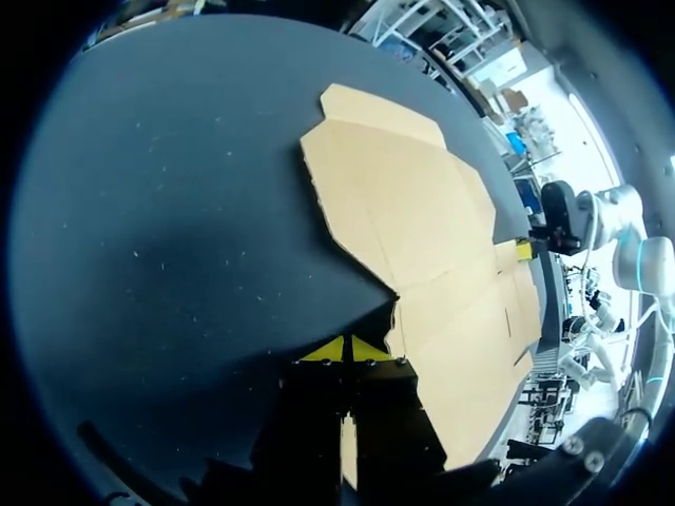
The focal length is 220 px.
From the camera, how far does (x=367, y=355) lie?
88mm

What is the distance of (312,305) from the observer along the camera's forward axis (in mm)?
105

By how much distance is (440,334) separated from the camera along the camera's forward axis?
0.15 metres

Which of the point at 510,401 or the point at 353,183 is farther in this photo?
the point at 510,401

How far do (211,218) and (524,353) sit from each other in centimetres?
41.0

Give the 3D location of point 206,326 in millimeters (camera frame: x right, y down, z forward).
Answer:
(-59, 27, 77)

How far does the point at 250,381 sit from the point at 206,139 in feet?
0.42

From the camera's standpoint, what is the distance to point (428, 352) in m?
0.14

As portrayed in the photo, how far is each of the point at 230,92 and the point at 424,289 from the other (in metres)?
0.20

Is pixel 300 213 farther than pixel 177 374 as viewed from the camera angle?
Yes

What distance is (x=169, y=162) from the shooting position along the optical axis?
7.9 centimetres

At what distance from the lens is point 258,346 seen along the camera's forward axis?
0.09 m

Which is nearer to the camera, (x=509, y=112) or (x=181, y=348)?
(x=181, y=348)

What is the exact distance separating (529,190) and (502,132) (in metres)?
2.55

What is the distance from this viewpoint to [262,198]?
0.10 m

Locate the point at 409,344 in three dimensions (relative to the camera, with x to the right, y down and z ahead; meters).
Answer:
(0.040, 0.053, 0.130)

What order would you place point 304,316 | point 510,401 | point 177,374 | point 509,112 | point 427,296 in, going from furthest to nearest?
point 509,112, point 510,401, point 427,296, point 304,316, point 177,374

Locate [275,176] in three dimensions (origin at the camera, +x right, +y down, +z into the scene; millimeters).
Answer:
(-39, -46, 111)

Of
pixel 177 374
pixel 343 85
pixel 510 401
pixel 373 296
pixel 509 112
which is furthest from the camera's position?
pixel 509 112

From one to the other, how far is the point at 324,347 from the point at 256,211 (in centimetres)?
7.2

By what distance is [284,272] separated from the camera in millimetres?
102

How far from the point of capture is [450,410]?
13.9cm

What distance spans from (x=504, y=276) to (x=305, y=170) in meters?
0.28
